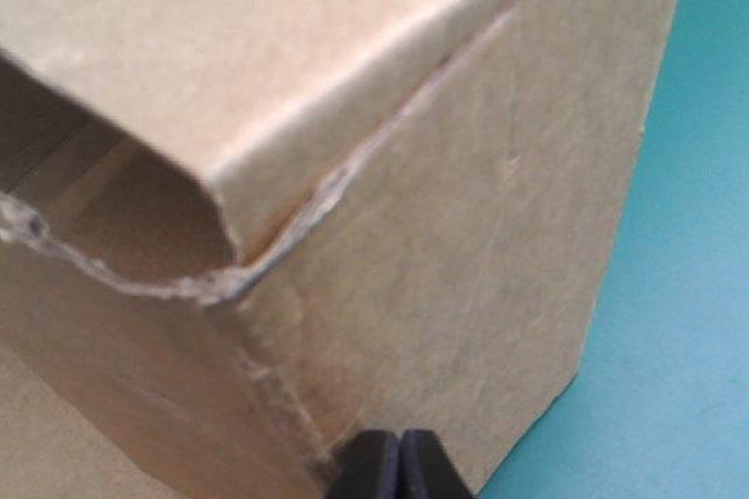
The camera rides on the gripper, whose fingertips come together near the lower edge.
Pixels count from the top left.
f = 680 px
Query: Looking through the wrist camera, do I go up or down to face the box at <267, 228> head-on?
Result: Up.
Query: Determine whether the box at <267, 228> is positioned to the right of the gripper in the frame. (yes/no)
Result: No.
